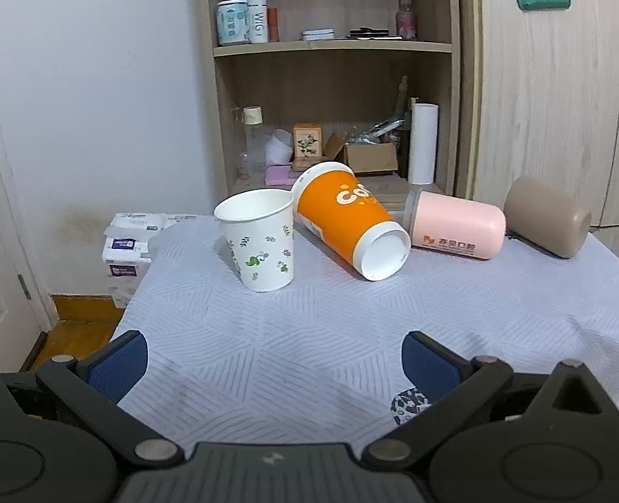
* **the table @ 319,340 or the orange cup @ 348,219 in front:** the table
* **depth of the brown cup @ 545,221:** 418 mm
* **the table @ 319,340 → the point at 517,44 length:** 658 mm
* **direct distance the pink cup @ 457,227–the orange cup @ 348,219:** 122 mm
* **the pink cup @ 457,227 distance from viewpoint:** 407 mm
* **shallower of the point at 153,362 and the point at 239,157:** the point at 153,362
* **estimated depth of the point at 41,346:** 1250 mm
